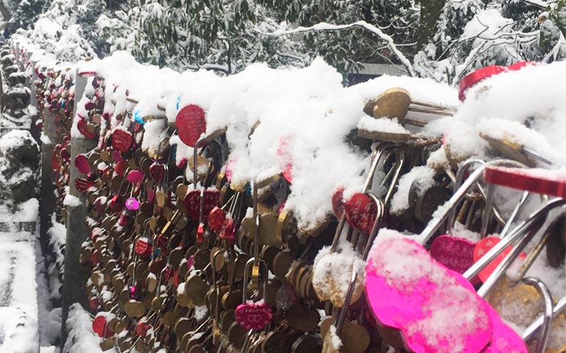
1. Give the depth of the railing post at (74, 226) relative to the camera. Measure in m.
3.150 m or so.
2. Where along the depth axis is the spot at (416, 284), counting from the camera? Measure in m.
The camera is 0.827 m from the spot at (416, 284).
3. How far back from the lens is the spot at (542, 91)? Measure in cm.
Roughly 98.0 cm.
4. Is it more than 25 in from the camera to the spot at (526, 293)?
Yes
